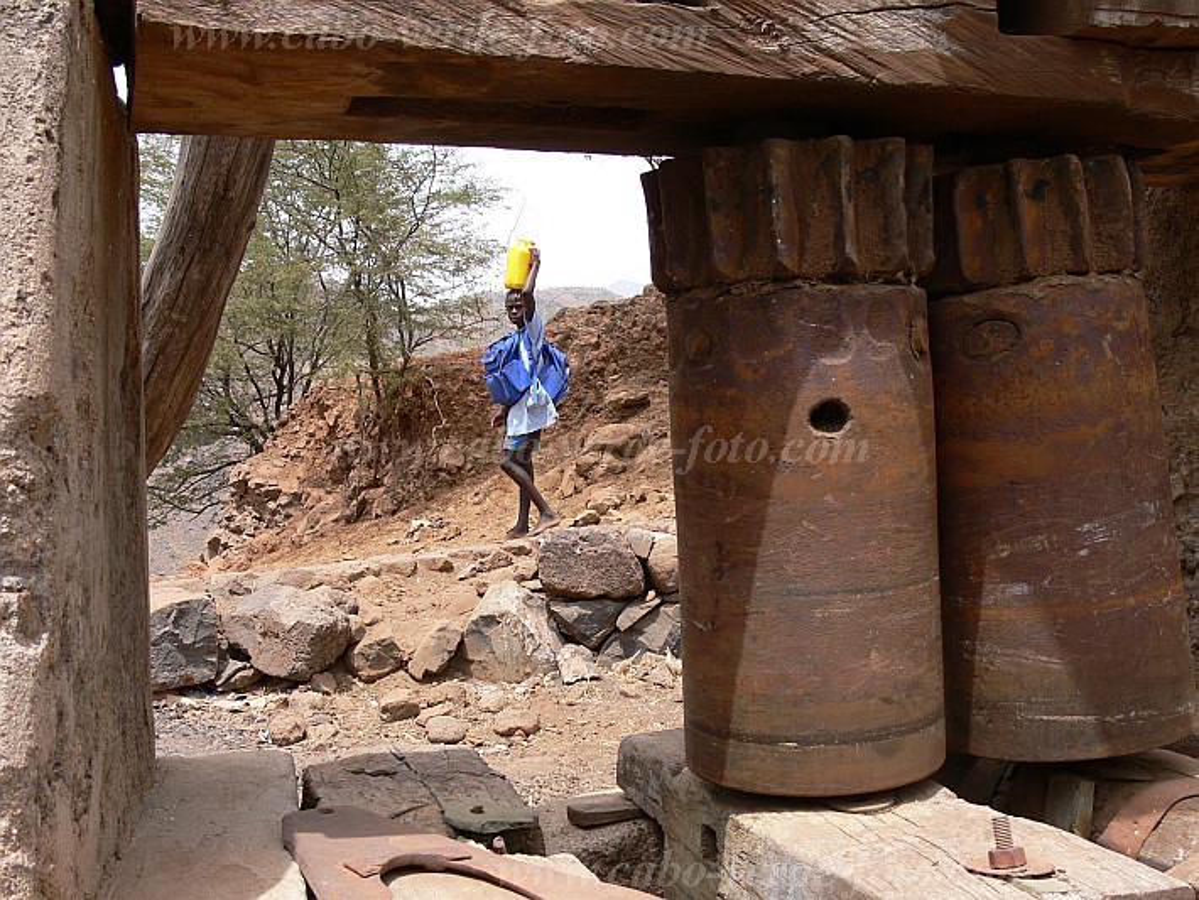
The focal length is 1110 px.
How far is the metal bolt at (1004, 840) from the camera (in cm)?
214.3
